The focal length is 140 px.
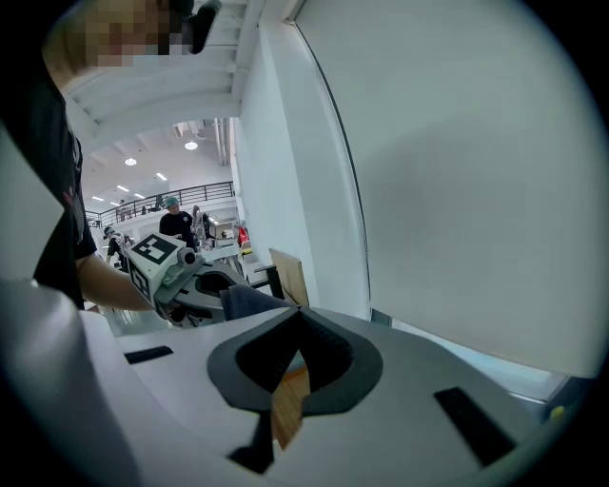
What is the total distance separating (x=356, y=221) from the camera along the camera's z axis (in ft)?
1.743

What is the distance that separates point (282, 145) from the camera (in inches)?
19.40

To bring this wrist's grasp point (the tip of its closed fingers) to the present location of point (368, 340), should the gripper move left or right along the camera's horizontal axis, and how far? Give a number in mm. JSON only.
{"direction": "right", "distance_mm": 40}

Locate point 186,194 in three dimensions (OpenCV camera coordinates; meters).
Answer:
(-5.297, -2.059, 5.330)

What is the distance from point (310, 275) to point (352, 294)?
201 millimetres

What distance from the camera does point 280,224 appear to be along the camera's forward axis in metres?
0.714

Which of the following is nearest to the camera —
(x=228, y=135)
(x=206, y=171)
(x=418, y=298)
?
(x=418, y=298)

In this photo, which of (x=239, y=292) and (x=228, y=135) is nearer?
(x=239, y=292)

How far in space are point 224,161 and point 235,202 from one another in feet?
6.641

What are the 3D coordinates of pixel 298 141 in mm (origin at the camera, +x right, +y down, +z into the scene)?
(-18, -337, 435)

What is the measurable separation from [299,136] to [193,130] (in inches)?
264.12

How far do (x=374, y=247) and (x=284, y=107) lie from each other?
2.007ft

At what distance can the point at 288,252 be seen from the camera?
0.678m

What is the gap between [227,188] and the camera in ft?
20.174

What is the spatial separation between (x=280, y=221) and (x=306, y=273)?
0.307 m

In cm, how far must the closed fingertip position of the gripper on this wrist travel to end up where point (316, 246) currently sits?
36.7

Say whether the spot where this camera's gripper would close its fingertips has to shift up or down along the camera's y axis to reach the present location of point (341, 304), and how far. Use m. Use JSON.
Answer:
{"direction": "down", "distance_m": 0.200}

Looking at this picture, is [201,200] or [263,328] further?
[201,200]

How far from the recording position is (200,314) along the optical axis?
0.511 ft

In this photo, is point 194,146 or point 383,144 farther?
point 194,146

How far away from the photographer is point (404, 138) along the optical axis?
0.976 ft

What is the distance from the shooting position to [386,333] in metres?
0.064

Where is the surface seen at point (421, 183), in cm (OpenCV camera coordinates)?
(30.8, -14.8, 30.0)

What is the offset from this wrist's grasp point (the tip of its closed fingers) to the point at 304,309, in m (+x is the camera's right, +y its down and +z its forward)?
(0.008, -0.003, -0.009)

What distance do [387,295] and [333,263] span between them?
0.235 metres

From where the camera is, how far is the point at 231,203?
20.532ft

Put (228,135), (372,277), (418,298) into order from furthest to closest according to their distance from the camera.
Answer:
(228,135)
(372,277)
(418,298)
